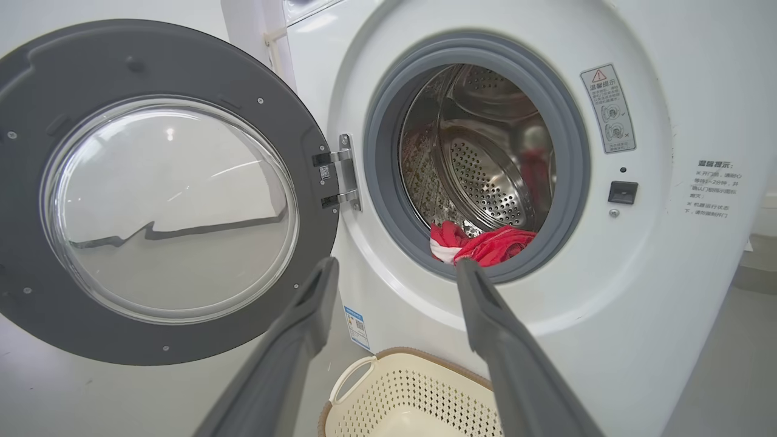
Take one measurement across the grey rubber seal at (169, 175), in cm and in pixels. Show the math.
Physical span ≈ 45.6 cm
Edges: (169, 24), (169, 363)
Apparent span = 363 − 24 = 339 px
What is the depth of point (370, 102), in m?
0.461
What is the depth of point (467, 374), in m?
0.506
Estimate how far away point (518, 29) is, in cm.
29.6
